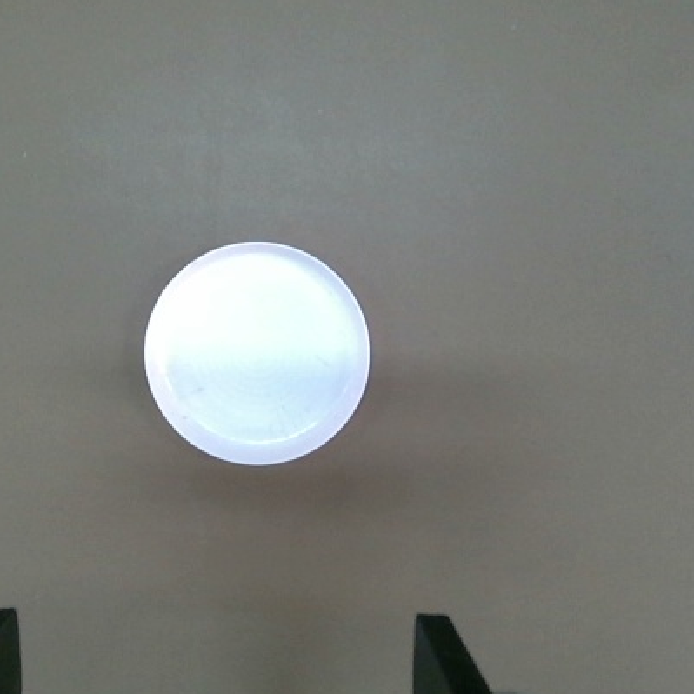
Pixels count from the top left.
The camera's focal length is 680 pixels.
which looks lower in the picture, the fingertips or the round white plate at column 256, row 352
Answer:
The fingertips.
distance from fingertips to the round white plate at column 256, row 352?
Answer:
~40.9 cm.
